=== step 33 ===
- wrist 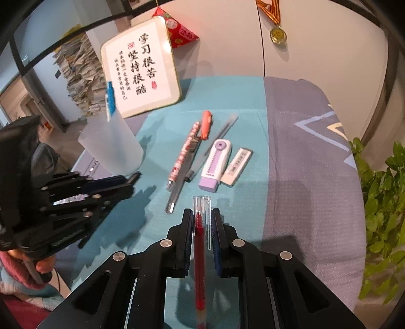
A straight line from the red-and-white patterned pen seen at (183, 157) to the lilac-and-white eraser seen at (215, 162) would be 5.2 cm long.
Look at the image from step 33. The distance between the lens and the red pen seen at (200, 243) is 10.4 cm.
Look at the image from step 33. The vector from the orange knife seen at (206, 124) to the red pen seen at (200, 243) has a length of 19.4 cm.
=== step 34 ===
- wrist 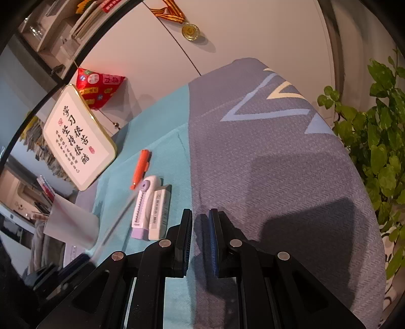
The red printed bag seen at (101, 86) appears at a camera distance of 39.5 cm.
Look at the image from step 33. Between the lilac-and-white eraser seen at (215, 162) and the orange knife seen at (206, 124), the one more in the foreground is the lilac-and-white eraser.
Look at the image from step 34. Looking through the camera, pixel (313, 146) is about 11.0 cm away.
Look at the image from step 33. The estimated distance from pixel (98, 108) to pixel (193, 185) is 135.9 cm.
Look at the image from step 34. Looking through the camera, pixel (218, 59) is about 41.4 cm away.
